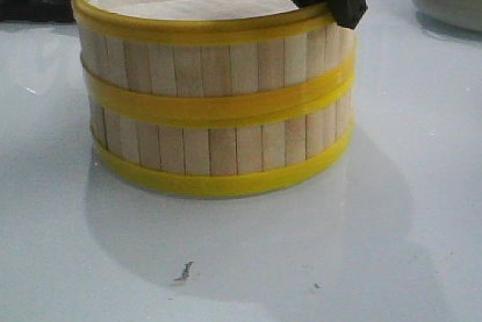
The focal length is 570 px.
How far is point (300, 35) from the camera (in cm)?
36.7
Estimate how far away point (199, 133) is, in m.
0.38
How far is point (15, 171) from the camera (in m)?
0.44
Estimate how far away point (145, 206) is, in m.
0.40
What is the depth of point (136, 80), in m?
0.37
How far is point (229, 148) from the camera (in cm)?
38.7
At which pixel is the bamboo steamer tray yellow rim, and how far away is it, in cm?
(208, 33), 35.1 cm
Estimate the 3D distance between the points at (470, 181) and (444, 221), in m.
0.06
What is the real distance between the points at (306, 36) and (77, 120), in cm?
25.1
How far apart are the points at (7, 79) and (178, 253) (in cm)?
35.6
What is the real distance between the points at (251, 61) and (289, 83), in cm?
3.3
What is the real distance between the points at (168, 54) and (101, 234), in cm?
12.5
